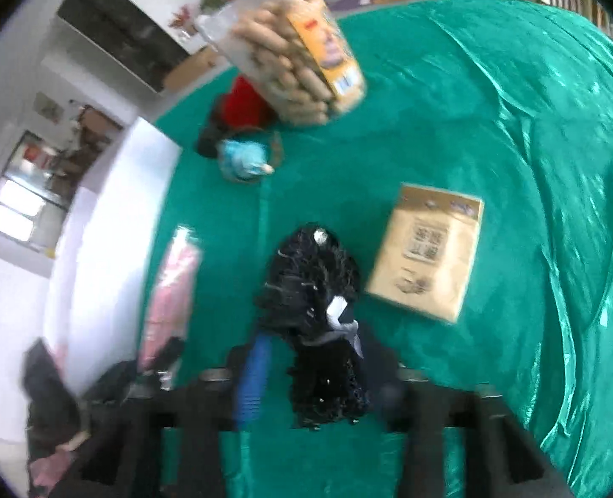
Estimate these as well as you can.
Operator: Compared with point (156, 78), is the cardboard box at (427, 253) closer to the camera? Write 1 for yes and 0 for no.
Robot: 1
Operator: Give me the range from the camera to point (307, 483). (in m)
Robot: 0.148m
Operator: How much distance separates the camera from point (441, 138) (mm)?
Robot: 198mm
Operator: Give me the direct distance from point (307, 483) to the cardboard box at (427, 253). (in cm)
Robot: 20.1cm
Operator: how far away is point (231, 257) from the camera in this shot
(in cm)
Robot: 26.2cm
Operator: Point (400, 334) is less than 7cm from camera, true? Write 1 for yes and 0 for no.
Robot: 0
